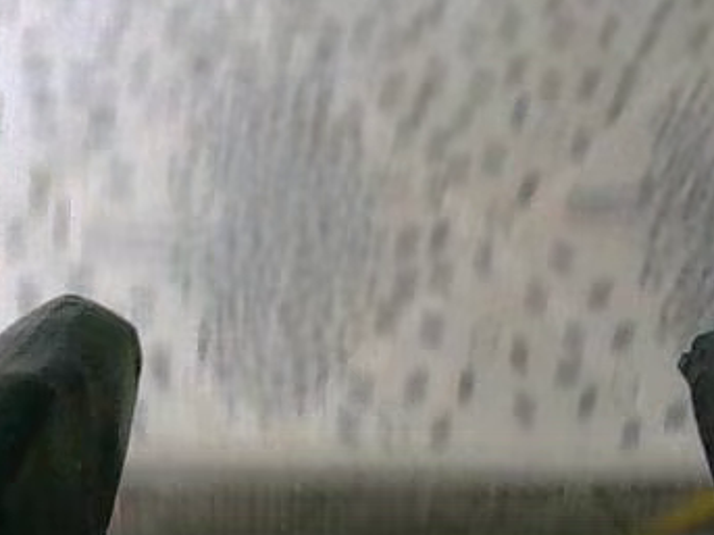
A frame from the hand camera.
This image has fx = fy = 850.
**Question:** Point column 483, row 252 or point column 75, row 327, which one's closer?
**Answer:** Point column 75, row 327.

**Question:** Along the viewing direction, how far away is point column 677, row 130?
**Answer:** Approx. 318mm.

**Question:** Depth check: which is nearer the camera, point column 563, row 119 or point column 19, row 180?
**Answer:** Point column 19, row 180.

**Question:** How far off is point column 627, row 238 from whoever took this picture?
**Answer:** Approx. 302mm.

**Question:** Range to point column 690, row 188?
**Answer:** Approx. 312mm.

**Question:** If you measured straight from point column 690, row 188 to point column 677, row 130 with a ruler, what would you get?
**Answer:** Approx. 23mm.

